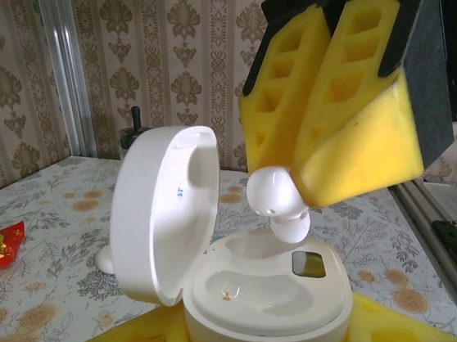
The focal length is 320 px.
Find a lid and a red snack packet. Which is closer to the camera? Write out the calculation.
Lid: at (150, 263), depth ≈ 5.6 cm
Red snack packet: at (13, 235), depth ≈ 40.5 cm
Comparison: 5.6 < 40.5
Answer: lid
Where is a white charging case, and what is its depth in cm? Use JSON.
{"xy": [268, 319], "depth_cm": 6.0}
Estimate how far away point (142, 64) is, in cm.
67.7
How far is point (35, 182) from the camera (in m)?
0.587
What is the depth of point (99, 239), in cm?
43.7
